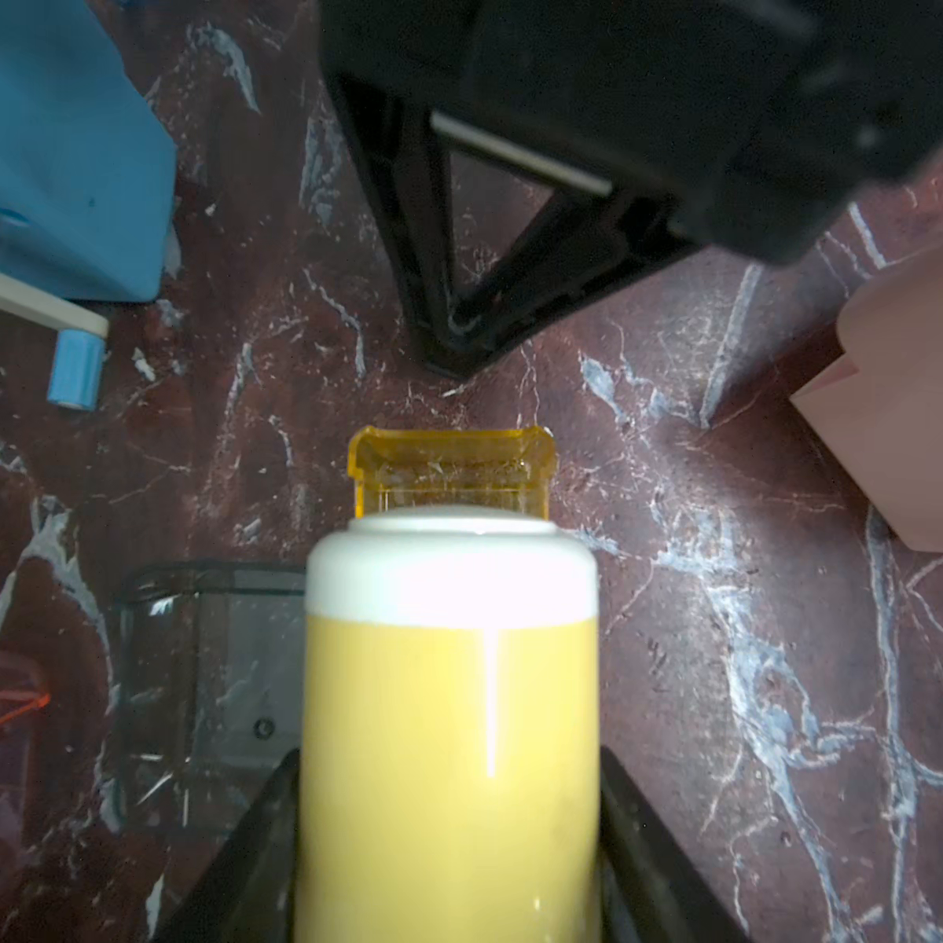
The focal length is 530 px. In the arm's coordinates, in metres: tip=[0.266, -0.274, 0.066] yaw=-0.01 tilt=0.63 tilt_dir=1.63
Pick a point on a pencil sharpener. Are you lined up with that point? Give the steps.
Pencil sharpener: at (449, 717)
Spot straight below the gripper: (447, 766)
Error right in the picture ≈ 0.002 m
Error up in the picture ≈ 0.016 m
Picture right, in the arm's axes = (cos(yaw), sin(yaw)) = (cos(-0.01), sin(-0.01)) = (1.000, -0.010)
Picture up, in the arm's axes = (-sin(yaw), cos(yaw)) = (0.010, 1.000)
Move = error right × picture right + error up × picture up = 0.002 × (1.000, -0.010) + 0.016 × (0.010, 1.000) = (0.002, 0.016) m
Goal = tip + move = (0.266, -0.274) + (0.002, 0.016) = (0.268, -0.258) m
Distance to move = √(0.002² + 0.016²) = 0.016 m
Lined up (within 0.02 m)? 0.016 < 0.02, so yes
